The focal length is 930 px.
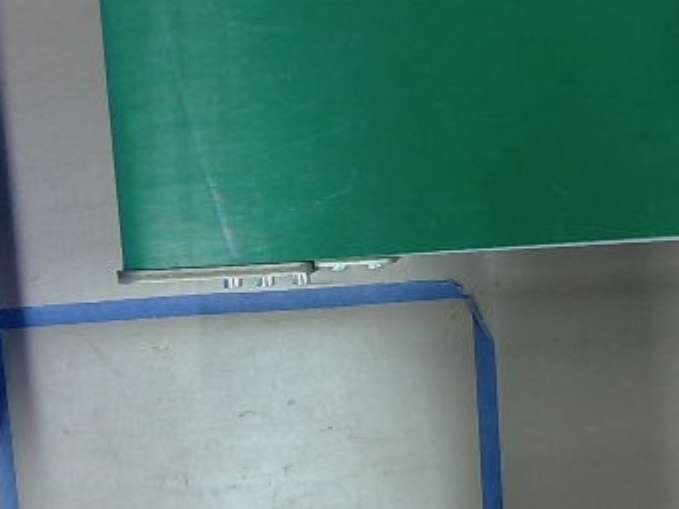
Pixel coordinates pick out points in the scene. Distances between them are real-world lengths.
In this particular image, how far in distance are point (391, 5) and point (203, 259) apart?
128 mm

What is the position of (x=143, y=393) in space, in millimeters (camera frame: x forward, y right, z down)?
(464, -95, 68)

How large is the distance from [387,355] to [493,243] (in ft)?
0.333

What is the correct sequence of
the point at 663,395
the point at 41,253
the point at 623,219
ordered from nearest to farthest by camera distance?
the point at 623,219
the point at 663,395
the point at 41,253

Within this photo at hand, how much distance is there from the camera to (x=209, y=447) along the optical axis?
1.516ft

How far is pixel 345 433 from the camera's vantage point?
0.455 metres

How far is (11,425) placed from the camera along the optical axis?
0.472 meters

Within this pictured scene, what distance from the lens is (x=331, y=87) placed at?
379 millimetres

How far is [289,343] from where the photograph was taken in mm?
455

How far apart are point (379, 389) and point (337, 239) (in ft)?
0.339

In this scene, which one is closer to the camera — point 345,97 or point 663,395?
point 345,97

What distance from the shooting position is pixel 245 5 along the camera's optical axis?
381mm

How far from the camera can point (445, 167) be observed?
375 millimetres

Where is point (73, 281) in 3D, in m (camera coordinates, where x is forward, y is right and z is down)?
(0.465, -0.128, 0.013)

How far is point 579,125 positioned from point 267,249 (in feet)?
0.446

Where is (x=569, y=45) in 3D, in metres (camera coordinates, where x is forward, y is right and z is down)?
(0.368, 0.092, -0.084)

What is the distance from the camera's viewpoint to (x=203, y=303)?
459mm

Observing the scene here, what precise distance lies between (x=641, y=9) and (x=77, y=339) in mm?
302

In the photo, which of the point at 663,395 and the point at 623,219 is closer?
the point at 623,219

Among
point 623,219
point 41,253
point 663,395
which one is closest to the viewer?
point 623,219

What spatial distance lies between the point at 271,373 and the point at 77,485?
0.112 meters

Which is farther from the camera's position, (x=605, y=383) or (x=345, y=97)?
(x=605, y=383)

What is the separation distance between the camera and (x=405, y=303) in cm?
44.8
